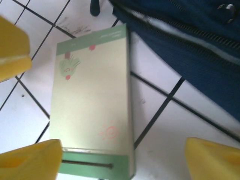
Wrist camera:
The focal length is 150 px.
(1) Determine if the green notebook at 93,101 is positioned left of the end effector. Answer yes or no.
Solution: Yes
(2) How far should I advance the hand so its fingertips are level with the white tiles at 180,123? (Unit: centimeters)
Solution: About 3.0 cm
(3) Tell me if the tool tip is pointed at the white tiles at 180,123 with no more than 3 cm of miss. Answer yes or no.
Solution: No
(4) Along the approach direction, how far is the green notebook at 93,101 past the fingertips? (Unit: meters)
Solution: About 0.055 m
